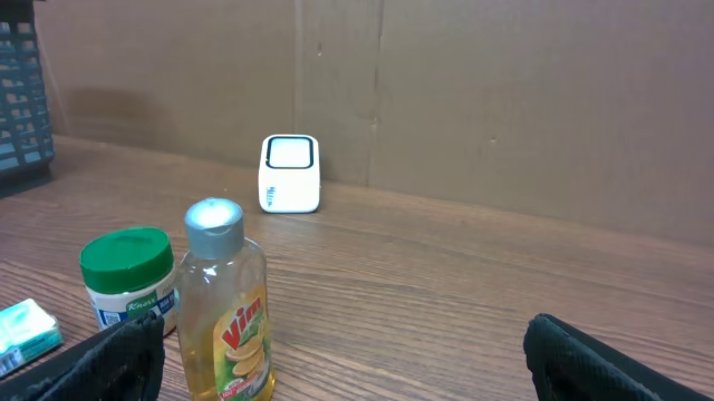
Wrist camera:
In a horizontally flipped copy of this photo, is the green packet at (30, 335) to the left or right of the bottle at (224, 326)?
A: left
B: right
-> B
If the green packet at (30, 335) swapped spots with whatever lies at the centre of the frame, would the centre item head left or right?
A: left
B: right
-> A
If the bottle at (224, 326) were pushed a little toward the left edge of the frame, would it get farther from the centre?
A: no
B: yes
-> B
